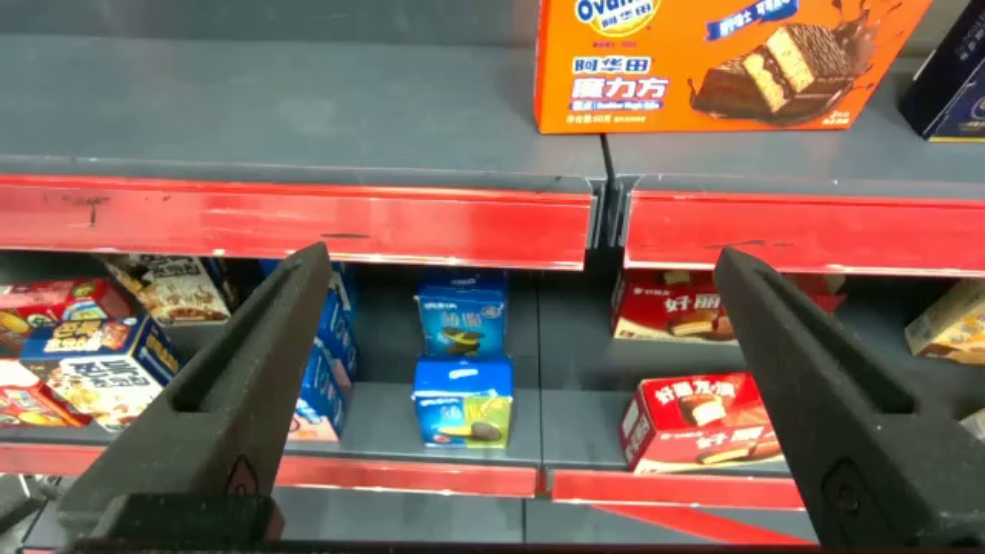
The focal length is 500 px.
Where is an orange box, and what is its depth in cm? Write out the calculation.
Pixel: (711, 65)
Opposite edges: (536, 66), (888, 66)
Size in pixels = 888 - 536 = 352 px
True size: about 18.2 cm
Depth = focal length * true size / size in pixels = 500 * 18.2 / 352 = 25.9 cm
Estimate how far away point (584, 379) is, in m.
0.65
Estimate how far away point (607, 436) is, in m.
0.60
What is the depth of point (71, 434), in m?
0.60
